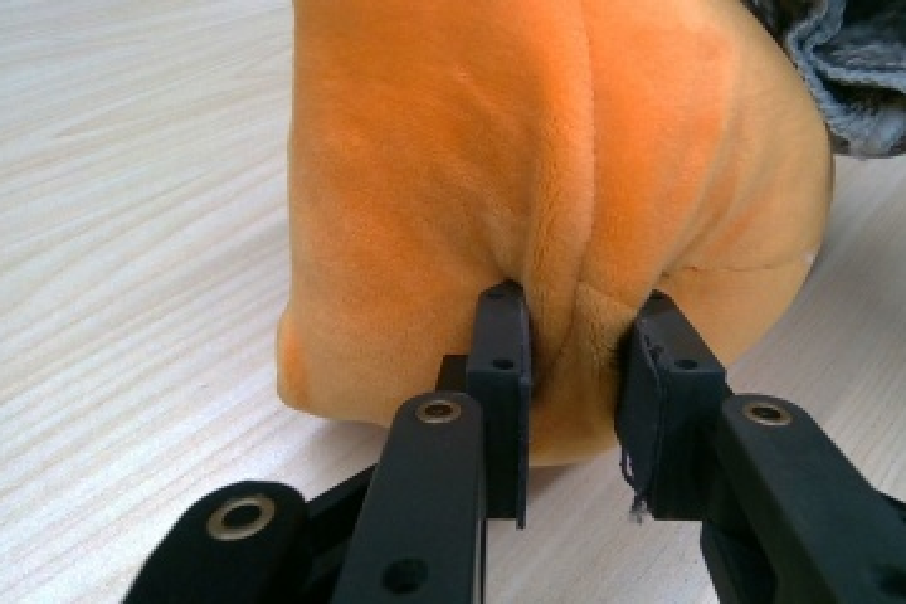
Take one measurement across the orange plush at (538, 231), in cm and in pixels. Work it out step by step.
Physical size ≈ 10.6 cm
Endpoints: (293, 231), (821, 231)
Size in the image = 821 - 293 = 528 px
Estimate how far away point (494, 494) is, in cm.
8.0
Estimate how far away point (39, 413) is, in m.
0.143
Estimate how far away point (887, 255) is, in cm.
21.8
